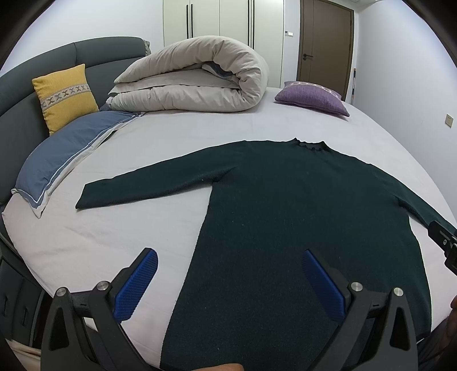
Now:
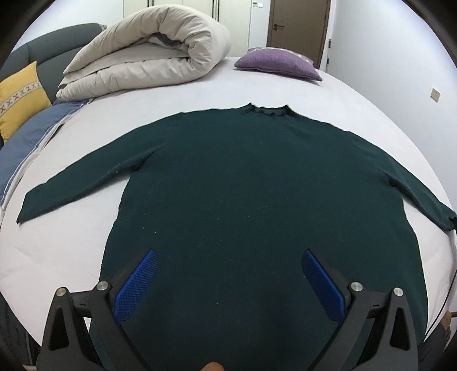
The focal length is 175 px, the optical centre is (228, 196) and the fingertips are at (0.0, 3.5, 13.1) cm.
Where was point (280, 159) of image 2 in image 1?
[321, 184]
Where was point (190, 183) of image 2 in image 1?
[264, 195]
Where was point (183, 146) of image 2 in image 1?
[253, 168]
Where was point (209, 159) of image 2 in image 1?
[274, 179]
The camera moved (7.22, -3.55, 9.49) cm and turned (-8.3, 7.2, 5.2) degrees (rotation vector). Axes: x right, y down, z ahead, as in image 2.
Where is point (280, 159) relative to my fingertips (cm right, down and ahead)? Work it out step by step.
In image 1: (321, 184)
Lens distortion: too large to triangulate
Depth by eye ≈ 25.4 cm
Right of the camera ≈ 7.9 cm
Down from the camera ≈ -5.7 cm
From the fingertips = (right, down, depth) - fingertips = (7.9, -5.7, 25.4) - (0.0, 3.5, 13.1) = (7.9, -9.2, 12.3) cm
Would the fingertips close on that exact spot? no
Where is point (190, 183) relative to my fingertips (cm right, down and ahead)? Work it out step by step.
In image 1: (264, 195)
Lens distortion: small
Without the rotation = (264, 195) rotated by (8.3, -7.2, -5.2) degrees = (240, 167)
Parallax in x = 240 - 190 = 50 px
Pixels from centre = 240 - 228 = 12 px
Depth = (focal length × move right - pixels from centre × move ahead) / parallax = (175 × 7.22 - 12 × 9.49) / 50 = (1263.5 - 113.88) / 50 = 1149.62 / 50 = 23.0 cm
Right of the camera = (x - centre x) × depth / focal length = (190 - 228) × 23.0 / 175 = -5.0 cm
Down from the camera = (y - centre y) × depth / focal length = (183 - 196) × 23.0 / 175 = -1.7 cm
From the fingertips = (right, down, depth) - fingertips = (-5.0, -1.7, 23.0) - (0.0, 3.5, 13.1) = (-5.0, -5.2, 9.9) cm
Would the fingertips close on that exact spot? no
